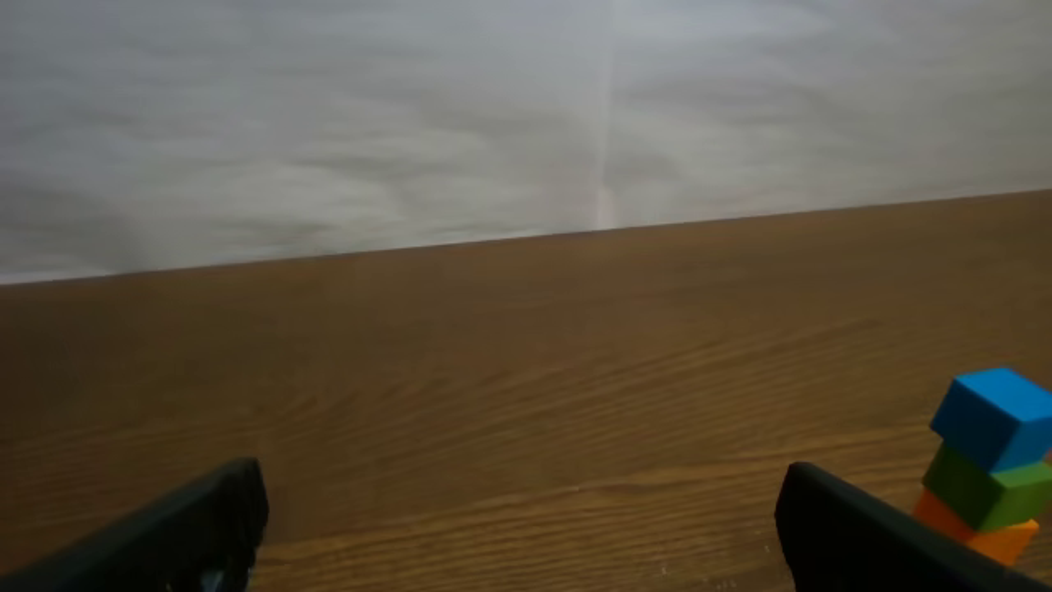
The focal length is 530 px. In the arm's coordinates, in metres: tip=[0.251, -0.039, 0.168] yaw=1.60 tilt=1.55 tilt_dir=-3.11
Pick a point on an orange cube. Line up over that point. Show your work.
Orange cube: pixel (1003, 543)
Where the gripper would land: below the picture
Offset right in the picture ≈ 0.196 m
Offset up in the picture ≈ 0.091 m
Picture right, in the arm's axes = (cos(yaw), sin(yaw)) = (cos(1.60), sin(1.60)) = (-0.029, 1.000)
Picture up, in the arm's axes = (-sin(yaw), cos(yaw)) = (-1.000, -0.029)
Move = offset right × picture right + offset up × picture up = 0.196 × (-0.029, 1.000) + 0.091 × (-1.000, -0.029) = (-0.097, 0.193) m
New position = tip + move = (0.251, -0.039) + (-0.097, 0.193) = (0.154, 0.154) m
Length of the move = √((-0.097)² + 0.193²) = 0.216 m
Lined up already (within 0.02 m)? 0.216 ≥ 0.02, so no
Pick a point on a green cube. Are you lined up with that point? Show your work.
Green cube: pixel (995, 500)
Where the gripper would land: below the picture
Offset right in the picture ≈ 0.181 m
Offset up in the picture ≈ 0.089 m
Picture right, in the arm's axes = (cos(yaw), sin(yaw)) = (cos(1.60), sin(1.60)) = (-0.029, 1.000)
Picture up, in the arm's axes = (-sin(yaw), cos(yaw)) = (-1.000, -0.029)
Move = offset right × picture right + offset up × picture up = 0.181 × (-0.029, 1.000) + 0.089 × (-1.000, -0.029) = (-0.094, 0.178) m
New position = tip + move = (0.251, -0.039) + (-0.094, 0.178) = (0.157, 0.139) m
Length of the move = √((-0.094)² + 0.178²) = 0.201 m
Lined up (within 0.02 m)? 0.201 ≥ 0.02, so no
